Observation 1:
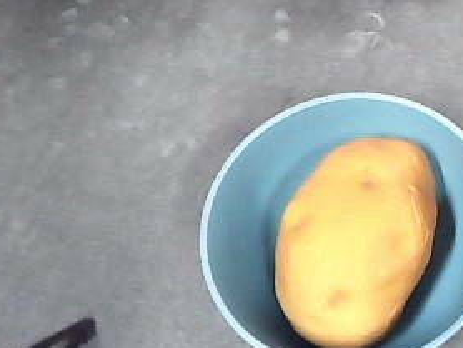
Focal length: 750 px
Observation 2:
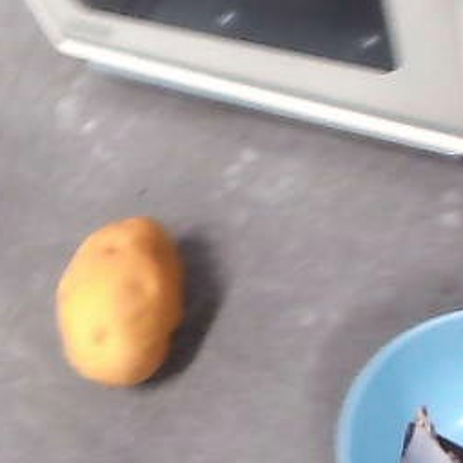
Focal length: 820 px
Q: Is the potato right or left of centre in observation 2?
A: left
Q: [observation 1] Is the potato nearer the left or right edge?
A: right
